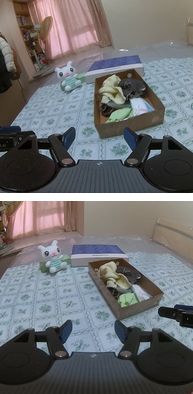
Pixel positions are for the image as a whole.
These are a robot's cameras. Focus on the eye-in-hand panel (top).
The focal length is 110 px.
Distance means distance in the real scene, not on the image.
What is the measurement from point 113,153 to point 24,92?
1774 millimetres

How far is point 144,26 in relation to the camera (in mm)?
1143

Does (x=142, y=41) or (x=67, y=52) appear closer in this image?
(x=142, y=41)

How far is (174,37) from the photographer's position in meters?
1.14

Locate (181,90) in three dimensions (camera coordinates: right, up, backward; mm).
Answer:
(375, 33, -385)

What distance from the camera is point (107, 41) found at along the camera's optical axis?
1.91m

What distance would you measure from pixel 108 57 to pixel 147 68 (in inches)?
20.54

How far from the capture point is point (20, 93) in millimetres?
1475

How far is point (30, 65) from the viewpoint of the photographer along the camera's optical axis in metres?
1.70

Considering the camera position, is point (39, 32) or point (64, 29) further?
point (64, 29)

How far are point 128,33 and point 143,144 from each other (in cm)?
147.7

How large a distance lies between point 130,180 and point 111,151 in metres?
0.27

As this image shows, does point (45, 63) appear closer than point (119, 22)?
No

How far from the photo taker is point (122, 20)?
1.14 meters

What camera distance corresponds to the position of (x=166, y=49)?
3.049 ft

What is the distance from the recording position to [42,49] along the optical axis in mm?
2061

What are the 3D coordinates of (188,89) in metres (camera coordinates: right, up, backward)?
(0.414, 0.038, -0.371)
